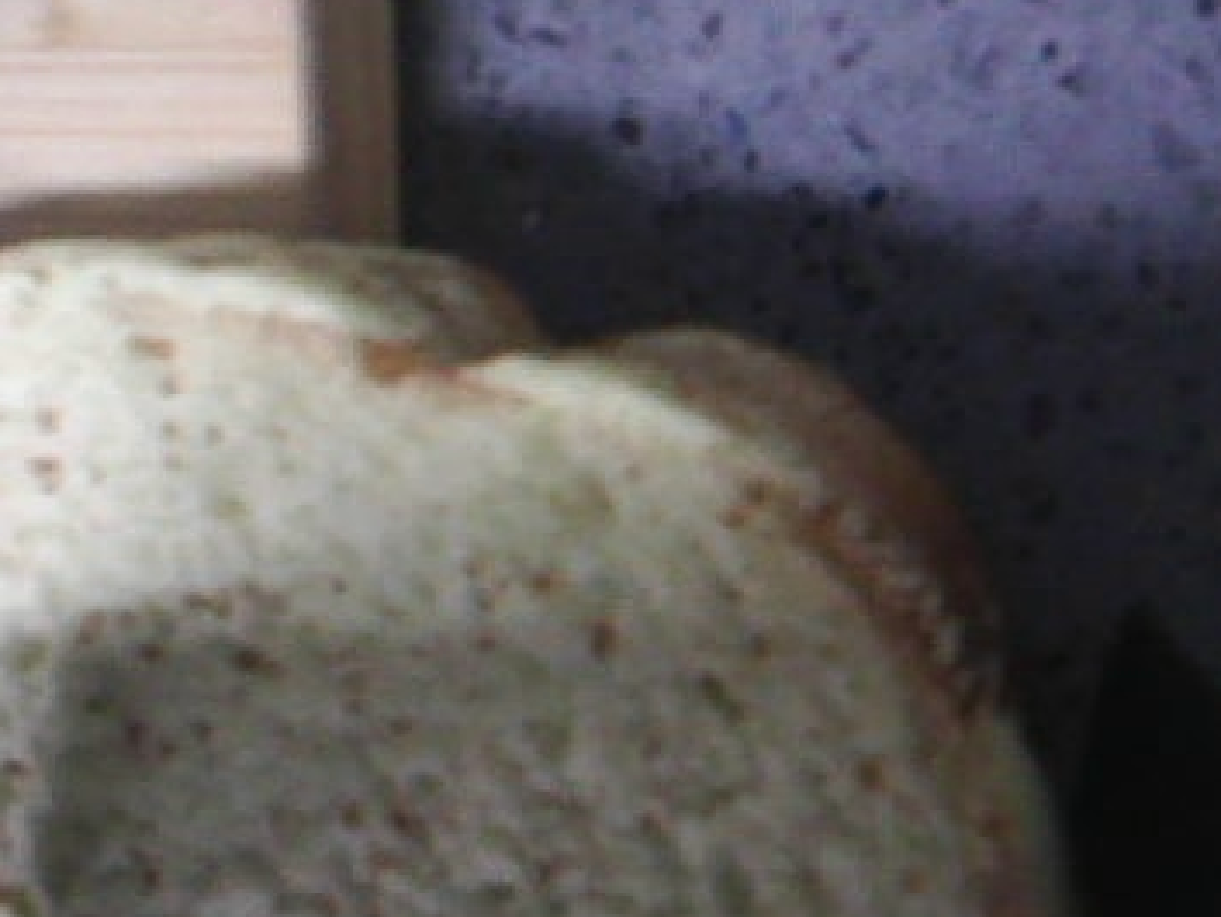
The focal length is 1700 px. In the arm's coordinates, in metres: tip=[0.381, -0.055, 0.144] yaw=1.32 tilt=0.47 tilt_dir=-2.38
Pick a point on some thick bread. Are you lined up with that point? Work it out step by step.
Thick bread: pixel (520, 818)
Spot straight below the gripper: (533, 816)
Offset right in the image ~ -0.001 m
Offset up in the image ~ 0.000 m
Image right, in the arm's axes = (cos(yaw), sin(yaw)) = (cos(1.32), sin(1.32)) = (0.248, 0.969)
Image up, in the arm's axes = (-sin(yaw), cos(yaw)) = (-0.969, 0.248)
Move = offset right * image right + offset up * image up = -0.001 * (0.248, 0.969) + 0.000 * (-0.969, 0.248) = (0.000, -0.001) m
Goal = tip + move = (0.381, -0.055) + (0.000, -0.001) = (0.381, -0.056) m
Length of the move = sqrt(0.000**2 + (-0.001)**2) = 0.001 m
Lined up (within 0.02 m)? 0.001 < 0.02, so yes
